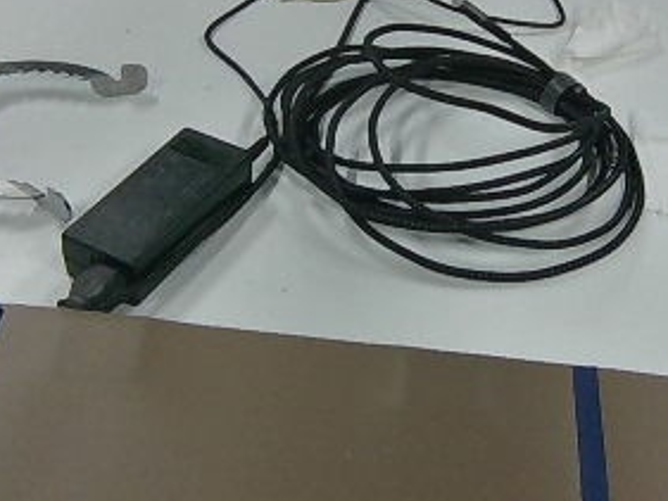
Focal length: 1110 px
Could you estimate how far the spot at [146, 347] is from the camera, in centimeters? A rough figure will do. It's roughly 44 cm from the lens.
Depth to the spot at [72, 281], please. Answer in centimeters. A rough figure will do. I'd estimate 57 cm.
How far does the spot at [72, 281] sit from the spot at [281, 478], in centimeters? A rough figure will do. Straight line: 22 cm.
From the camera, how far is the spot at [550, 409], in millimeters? Roughly 421 mm.
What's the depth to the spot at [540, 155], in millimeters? Estimated at 648 mm.
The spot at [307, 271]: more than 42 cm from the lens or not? yes
